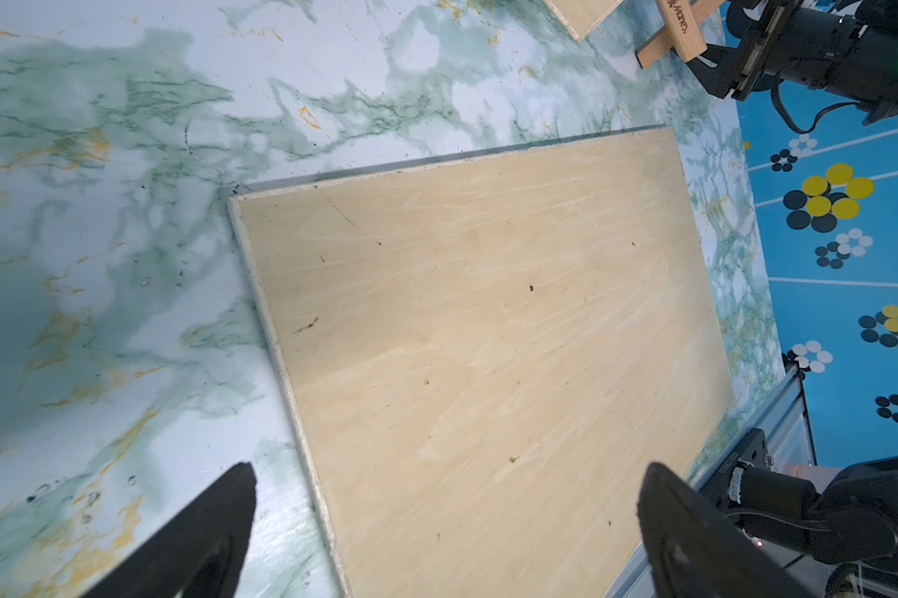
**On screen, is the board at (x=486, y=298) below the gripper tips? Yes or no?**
No.

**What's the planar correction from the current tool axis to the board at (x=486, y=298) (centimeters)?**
The gripper should go 3 centimeters right and 4 centimeters down.

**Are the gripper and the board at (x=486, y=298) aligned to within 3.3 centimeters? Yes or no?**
no

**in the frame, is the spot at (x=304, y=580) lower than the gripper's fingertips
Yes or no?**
Yes.

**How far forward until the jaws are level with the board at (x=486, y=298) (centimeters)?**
The board at (x=486, y=298) is 15 centimeters ahead.

